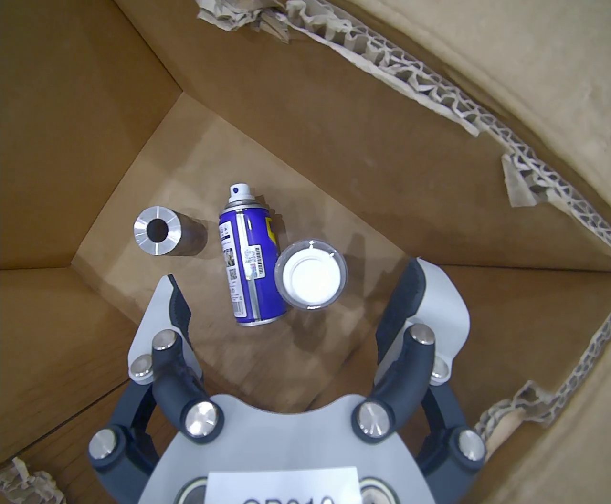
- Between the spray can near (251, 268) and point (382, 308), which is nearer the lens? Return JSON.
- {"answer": "spray can near (251, 268)"}
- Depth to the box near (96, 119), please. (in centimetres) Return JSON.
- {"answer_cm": 17.3}
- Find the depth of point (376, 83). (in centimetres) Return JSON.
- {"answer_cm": 8.0}
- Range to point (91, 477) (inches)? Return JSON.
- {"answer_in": 4.1}
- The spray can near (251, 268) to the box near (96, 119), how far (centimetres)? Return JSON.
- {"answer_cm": 17.5}
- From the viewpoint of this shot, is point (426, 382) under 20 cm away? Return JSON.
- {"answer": true}
